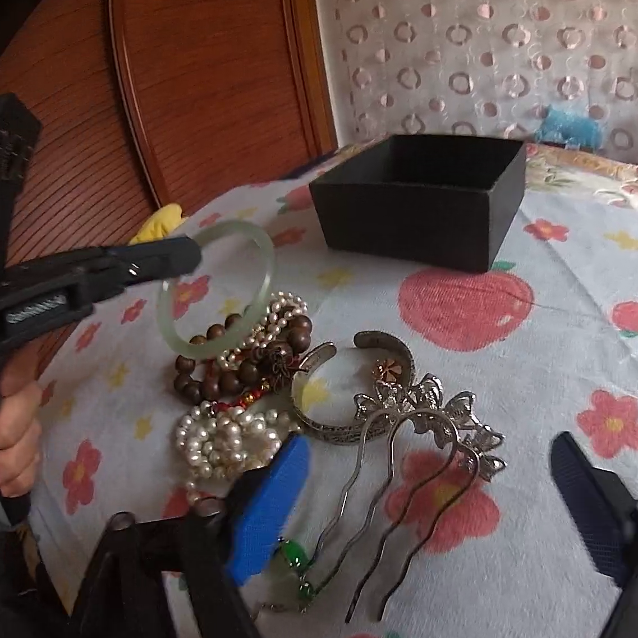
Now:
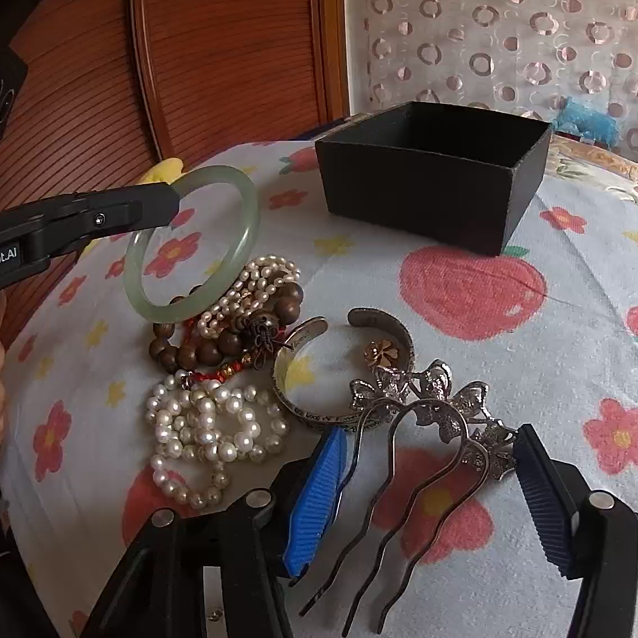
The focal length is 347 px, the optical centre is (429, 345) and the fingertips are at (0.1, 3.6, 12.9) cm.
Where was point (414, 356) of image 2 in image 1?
[414, 369]
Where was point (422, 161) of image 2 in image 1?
[407, 194]
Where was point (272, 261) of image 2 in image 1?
[280, 297]
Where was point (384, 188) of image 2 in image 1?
[376, 222]
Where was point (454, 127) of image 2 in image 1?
[432, 157]
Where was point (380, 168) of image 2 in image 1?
[370, 204]
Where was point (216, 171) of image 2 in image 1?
[234, 226]
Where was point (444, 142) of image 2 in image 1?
[424, 173]
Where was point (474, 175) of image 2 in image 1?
[455, 201]
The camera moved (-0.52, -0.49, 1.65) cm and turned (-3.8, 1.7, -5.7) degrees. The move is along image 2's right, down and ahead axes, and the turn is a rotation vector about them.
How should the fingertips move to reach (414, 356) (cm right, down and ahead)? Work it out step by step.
Same point in image 1: (414, 369)
Lens distortion: small
With the camera's turn undone = (414, 369) rotated by (3.8, -1.7, 5.7) degrees = (403, 344)
Shift in y = 344 − 356 = -12 px
Pixels from centre = 344 − 345 = -1 px
Depth = (focal length × move down − pixels from centre × move ahead) ÷ shift = (347 × (-0.49) − (-1) × 1.65) ÷ (-12) = (-170.03 − (-1.65)) ÷ (-12) = -168.38 ÷ (-12) = 14.0 cm
Right of the camera = (x − centre x) × depth ÷ focal length = (414 − 429) × 14.0 ÷ 347 = -0.6 cm
Down from the camera = (y − centre y) × depth ÷ focal length = (356 − 345) × 14.0 ÷ 347 = 0.4 cm
From the fingertips = (right, down, depth) − fingertips = (-0.6, 0.4, 14.0) − (0.1, 3.6, 12.9) = (-0.7, -3.2, 1.1) cm
Would the fingertips close on that exact spot? no
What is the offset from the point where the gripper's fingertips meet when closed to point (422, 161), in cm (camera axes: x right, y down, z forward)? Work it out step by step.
Same point in image 1: (407, 194)
Lens distortion: too large to triangulate
Estimated depth ≈ 16.5 cm
Right of the camera ≈ -0.4 cm
Down from the camera ≈ -9.7 cm
From the fingertips = (right, down, depth) − fingertips = (-0.4, -9.7, 16.5) − (0.1, 3.6, 12.9) = (-0.5, -13.3, 3.6) cm
Would the fingertips close on that exact spot? no
